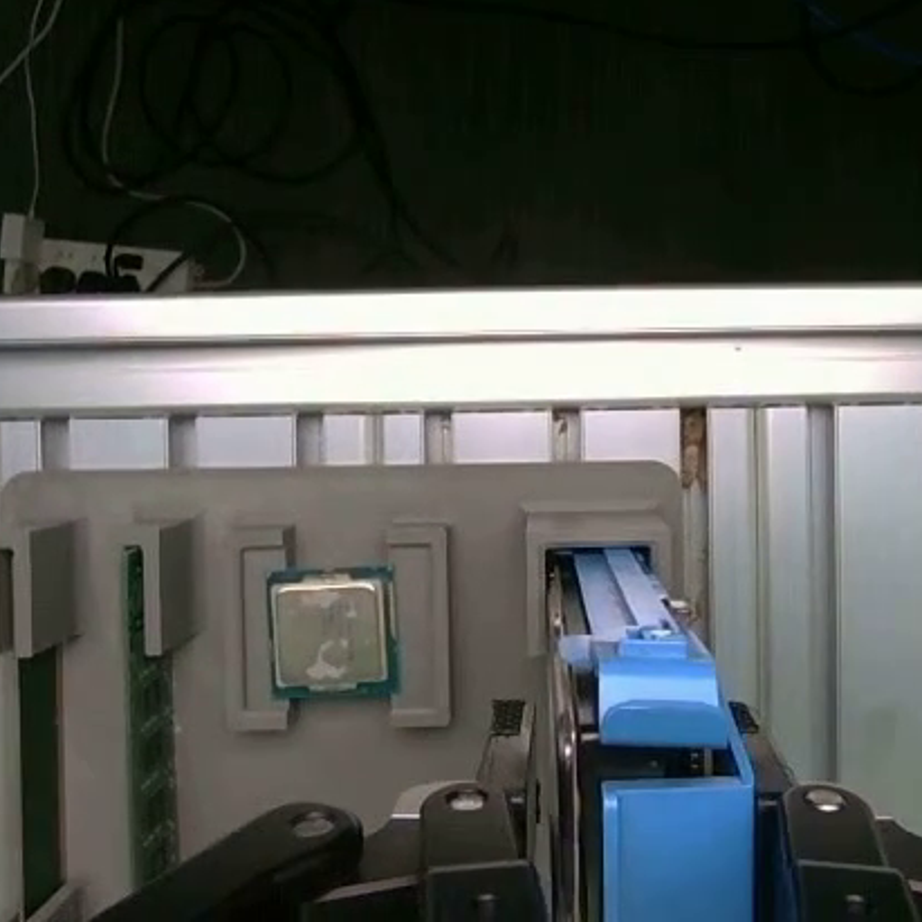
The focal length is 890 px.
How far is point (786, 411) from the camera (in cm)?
28.0
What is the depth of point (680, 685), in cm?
13.4
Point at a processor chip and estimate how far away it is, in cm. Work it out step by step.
Position in the image: (335, 642)
Edge pixels: (331, 573), (335, 697)
Size in the image = √((335 − 331)² + (697 − 573)²) = 124 px
Physical size ≈ 3.6 cm
Distance = focal length × physical size / size in the image = 890 × 3.6 / 124 = 25.8 cm
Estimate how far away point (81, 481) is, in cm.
26.8
